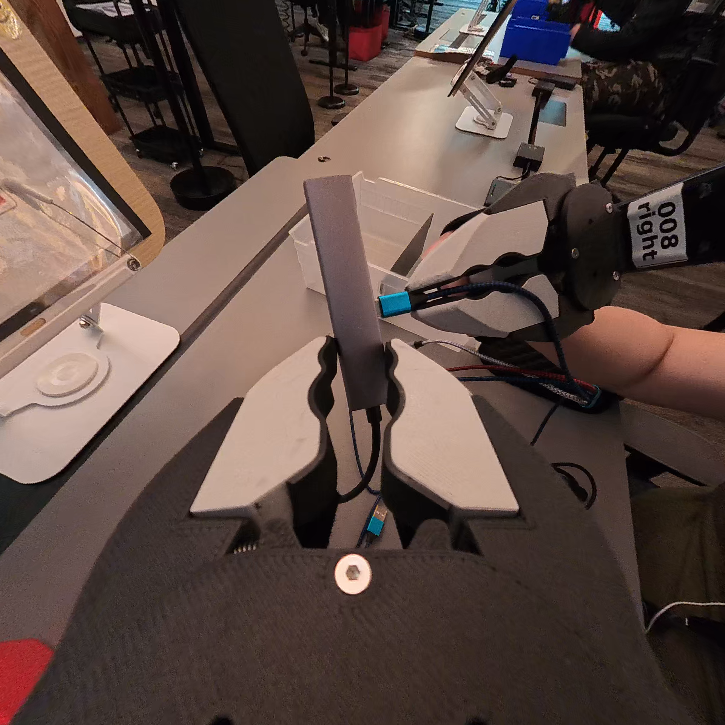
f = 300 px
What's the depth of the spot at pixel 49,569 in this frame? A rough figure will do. ~28 cm
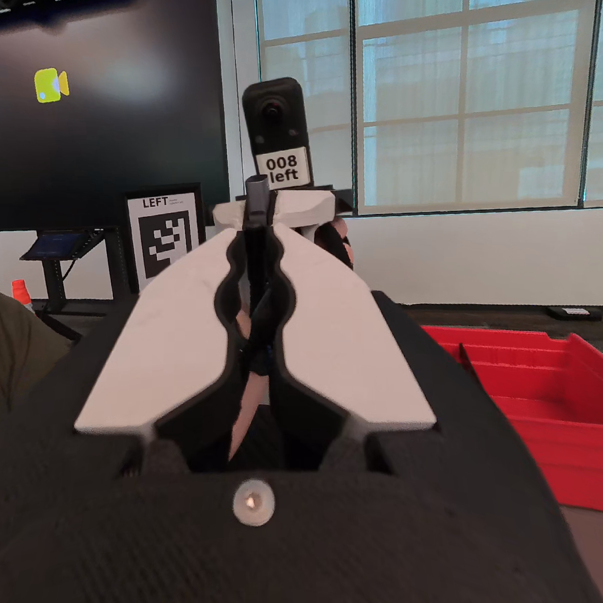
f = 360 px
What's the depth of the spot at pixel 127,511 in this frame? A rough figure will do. ~5 cm
